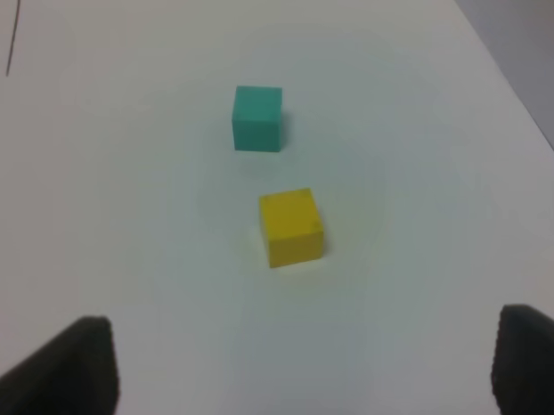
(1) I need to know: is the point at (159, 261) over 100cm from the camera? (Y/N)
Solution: N
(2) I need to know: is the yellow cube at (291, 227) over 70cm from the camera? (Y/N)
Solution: N
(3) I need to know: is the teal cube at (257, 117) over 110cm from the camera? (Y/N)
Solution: N
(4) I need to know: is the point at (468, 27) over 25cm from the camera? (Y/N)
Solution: Y
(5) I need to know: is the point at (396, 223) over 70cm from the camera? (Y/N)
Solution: N
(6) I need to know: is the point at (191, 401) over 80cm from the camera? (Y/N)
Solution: N
